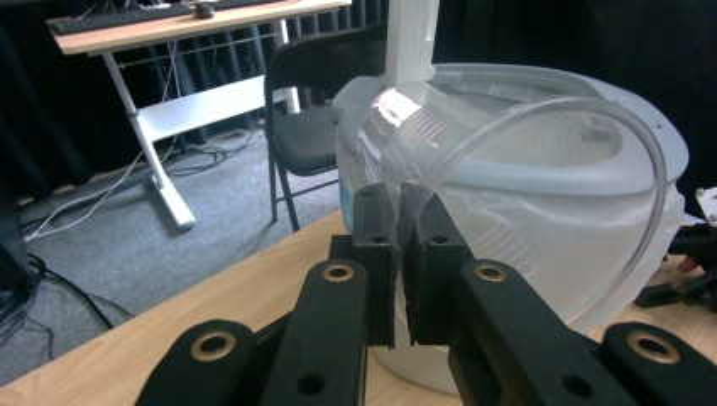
Compute the depth of the keyboard seen at (110, 21) in camera coordinates. (in inches) Leave out the unit. 47.5
Compute the depth of point (220, 129) in camera coordinates. (in inches) Leave out the unit. 82.8
Compute the depth of the bin seen at (526, 80) in camera coordinates. (in inches) Leave out the unit. 12.1
Compute the depth of point (53, 383) in camera coordinates. (in inches) Leave out the unit. 14.6
Compute the depth of point (694, 76) in camera coordinates. (in inches) Leave out the unit. 41.4
Compute the depth of point (531, 78) in camera coordinates. (in inches) Leave out the unit. 12.0
